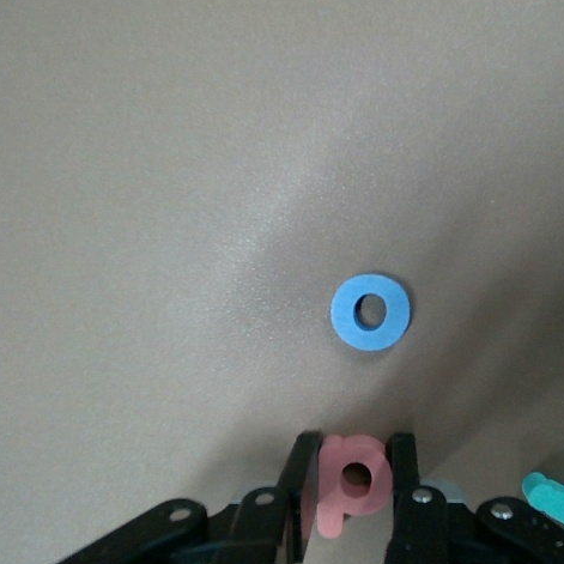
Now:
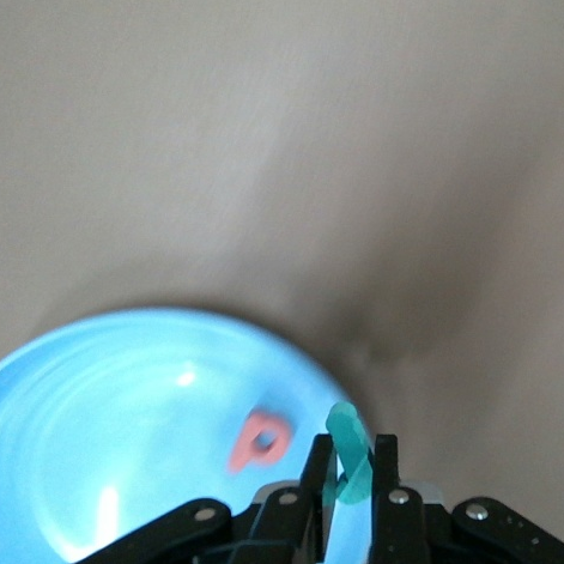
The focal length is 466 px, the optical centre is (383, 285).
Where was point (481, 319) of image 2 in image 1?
out of view
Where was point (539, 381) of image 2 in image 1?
out of view
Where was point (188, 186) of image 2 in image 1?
out of view
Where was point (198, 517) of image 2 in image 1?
on the gripper
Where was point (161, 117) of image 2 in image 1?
out of view
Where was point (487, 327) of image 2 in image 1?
out of view
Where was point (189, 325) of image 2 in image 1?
out of view
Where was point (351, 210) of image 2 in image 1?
out of view
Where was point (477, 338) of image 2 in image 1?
out of view
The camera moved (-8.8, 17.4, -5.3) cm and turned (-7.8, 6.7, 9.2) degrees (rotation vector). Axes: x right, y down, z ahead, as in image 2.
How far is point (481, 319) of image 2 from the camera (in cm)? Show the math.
Same point in image 1: out of view, so can't triangulate
Depth by eye ≈ 24.4 cm
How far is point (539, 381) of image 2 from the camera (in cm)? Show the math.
Same point in image 1: out of view, so can't triangulate
Depth by eye ≈ 25.4 cm
